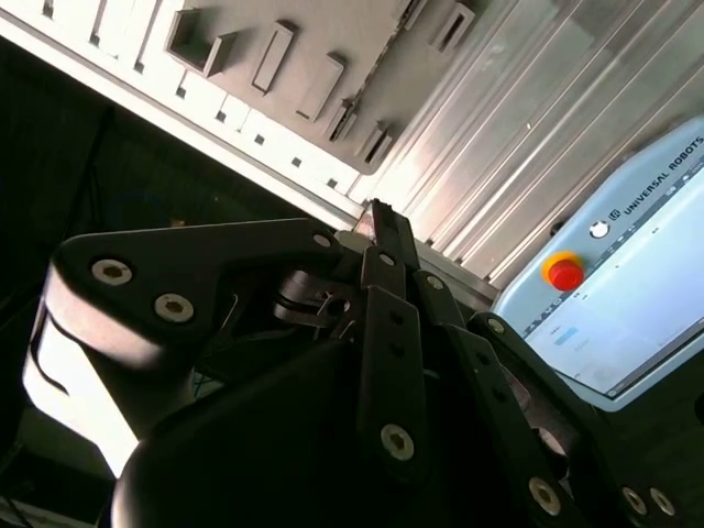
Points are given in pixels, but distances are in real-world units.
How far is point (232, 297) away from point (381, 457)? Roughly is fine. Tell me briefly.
roughly 5 centimeters
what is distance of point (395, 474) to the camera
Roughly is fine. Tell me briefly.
It's 6 centimeters away.
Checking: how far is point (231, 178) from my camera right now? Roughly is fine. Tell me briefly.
Roughly 131 centimeters.
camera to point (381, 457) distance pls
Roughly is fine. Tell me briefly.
That's 6 centimeters.
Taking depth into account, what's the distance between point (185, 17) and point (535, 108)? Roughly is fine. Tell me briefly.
Estimated: 30 centimeters.
